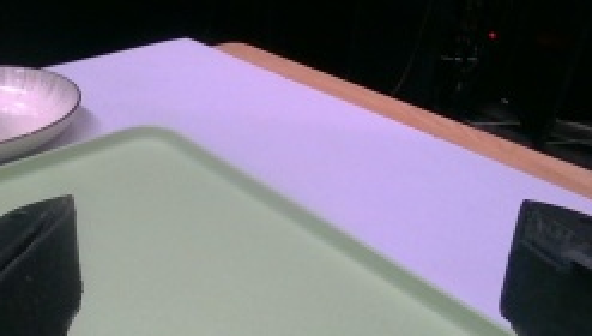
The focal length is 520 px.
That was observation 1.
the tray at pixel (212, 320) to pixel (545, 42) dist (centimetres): 203
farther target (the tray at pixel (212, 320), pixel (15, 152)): pixel (15, 152)
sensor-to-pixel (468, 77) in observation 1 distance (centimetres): 210
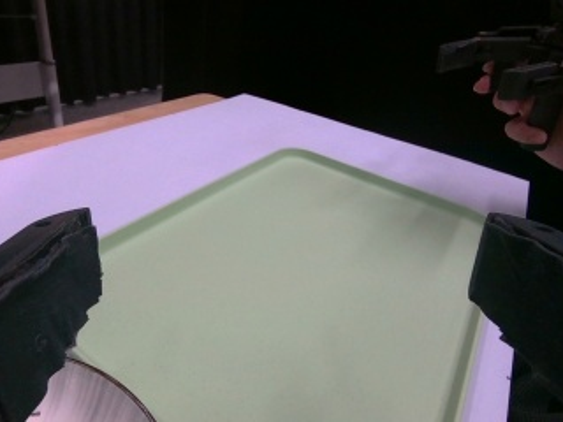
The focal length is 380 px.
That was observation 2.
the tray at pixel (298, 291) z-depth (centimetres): 30
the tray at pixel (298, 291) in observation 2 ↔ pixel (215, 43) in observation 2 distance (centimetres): 117
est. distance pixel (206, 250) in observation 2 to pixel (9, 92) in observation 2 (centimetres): 175
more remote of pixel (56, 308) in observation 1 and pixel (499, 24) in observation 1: pixel (499, 24) in observation 1
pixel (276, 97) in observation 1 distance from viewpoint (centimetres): 58
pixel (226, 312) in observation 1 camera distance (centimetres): 29
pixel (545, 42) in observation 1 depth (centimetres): 200
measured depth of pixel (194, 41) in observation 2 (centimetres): 136
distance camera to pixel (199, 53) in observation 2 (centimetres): 135
